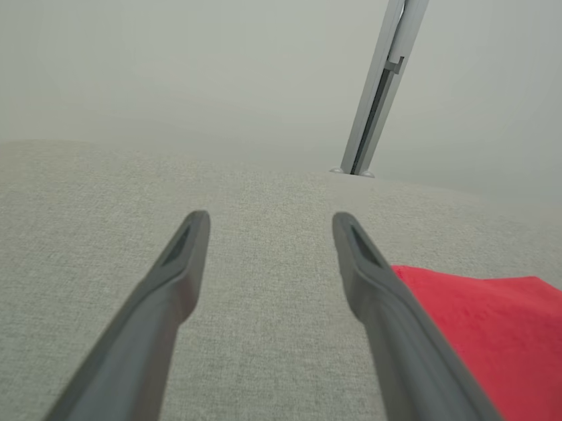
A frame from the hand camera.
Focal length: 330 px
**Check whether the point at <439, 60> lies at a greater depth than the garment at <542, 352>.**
yes

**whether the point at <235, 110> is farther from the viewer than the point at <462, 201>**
yes

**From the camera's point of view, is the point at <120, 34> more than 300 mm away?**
yes

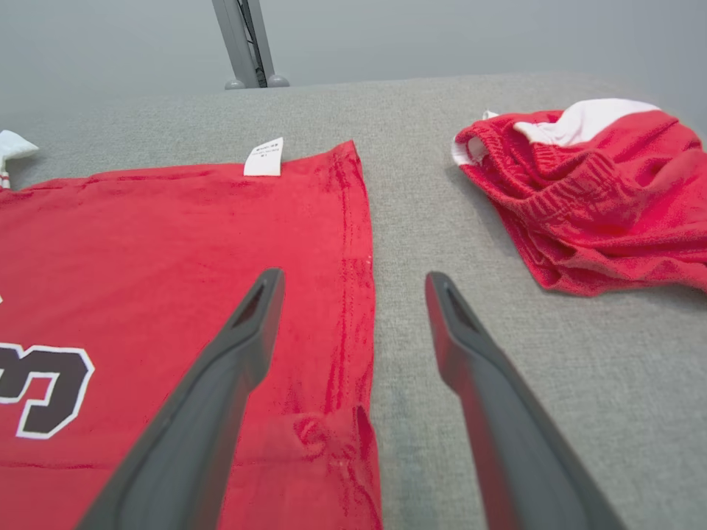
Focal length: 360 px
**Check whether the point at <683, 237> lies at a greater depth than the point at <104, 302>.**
no

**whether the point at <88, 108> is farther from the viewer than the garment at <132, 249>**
yes

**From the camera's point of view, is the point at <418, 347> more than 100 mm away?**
yes

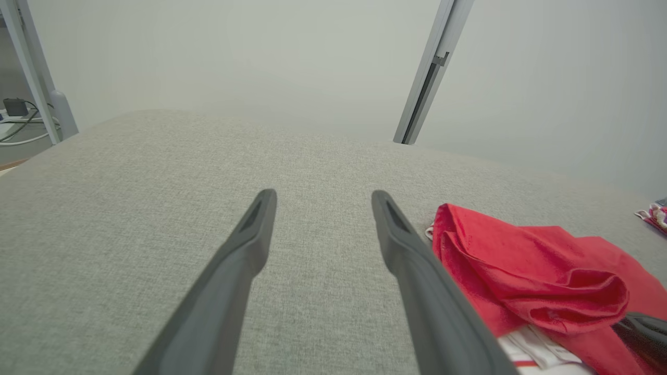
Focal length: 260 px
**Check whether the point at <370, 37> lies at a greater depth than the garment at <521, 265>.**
yes

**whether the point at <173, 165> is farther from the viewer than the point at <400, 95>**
no

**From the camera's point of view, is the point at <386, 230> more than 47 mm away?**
yes

